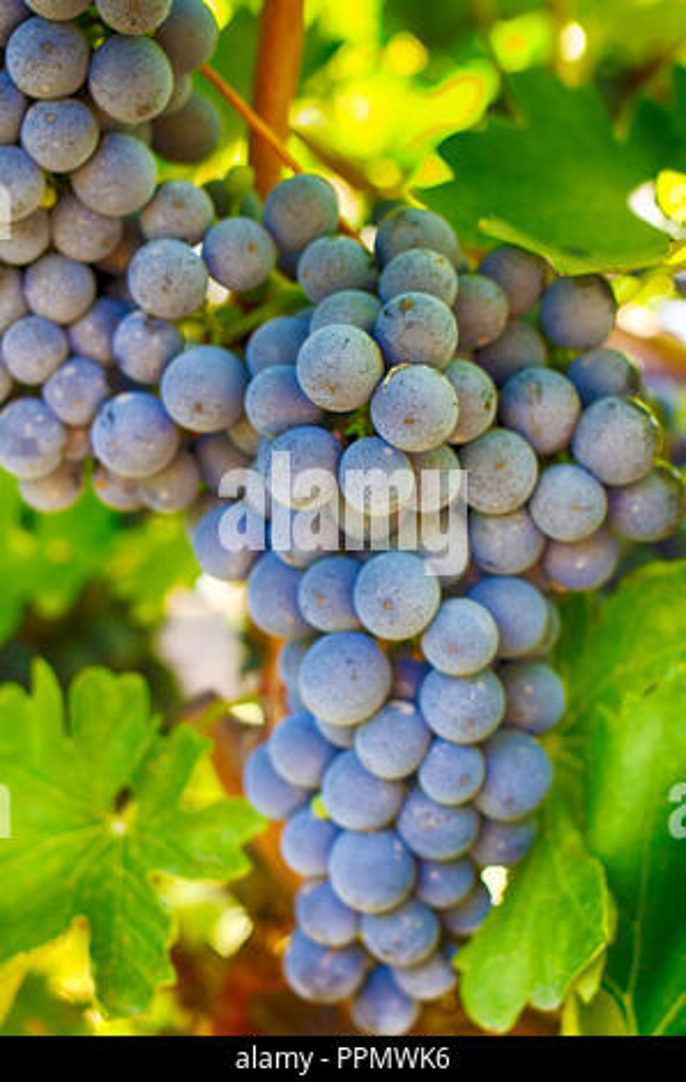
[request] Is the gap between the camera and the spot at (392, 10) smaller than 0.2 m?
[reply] no
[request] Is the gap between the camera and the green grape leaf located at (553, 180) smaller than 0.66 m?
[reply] yes
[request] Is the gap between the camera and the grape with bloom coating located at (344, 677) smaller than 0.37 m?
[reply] yes
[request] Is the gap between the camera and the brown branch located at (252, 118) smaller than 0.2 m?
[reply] no
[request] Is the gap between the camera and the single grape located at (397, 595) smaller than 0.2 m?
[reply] no
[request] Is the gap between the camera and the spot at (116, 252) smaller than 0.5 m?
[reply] yes
